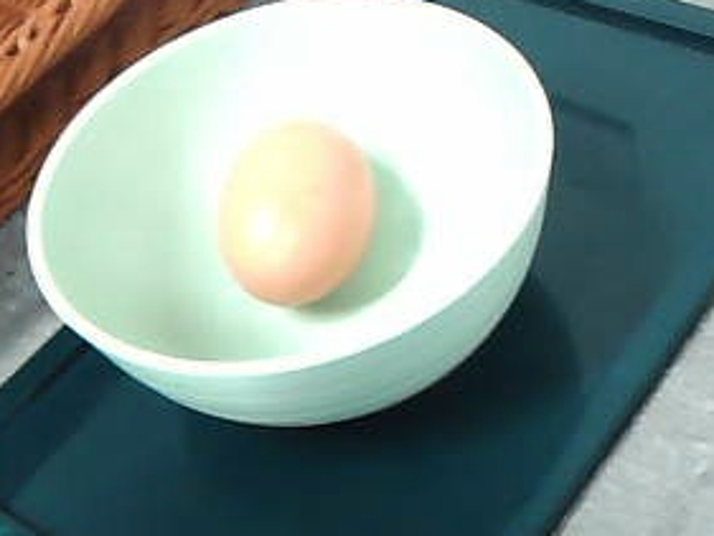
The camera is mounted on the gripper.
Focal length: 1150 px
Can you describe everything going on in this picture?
A single light brown egg rests inside a pale mint bowl, which is brightly lit on one side. The bowl sits on a dark teal tray on a grey surface. Part of a brown woven object shows in the upper left corner.
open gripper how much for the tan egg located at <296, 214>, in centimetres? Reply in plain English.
About 4.5 cm, judging by the image.
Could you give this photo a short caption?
Egg in a pale green bowl
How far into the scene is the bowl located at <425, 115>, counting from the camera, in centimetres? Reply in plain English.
Roughly 33.0 cm from the viewpoint.
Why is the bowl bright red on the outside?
The bowl isn't red; its outside is a pale mint green.
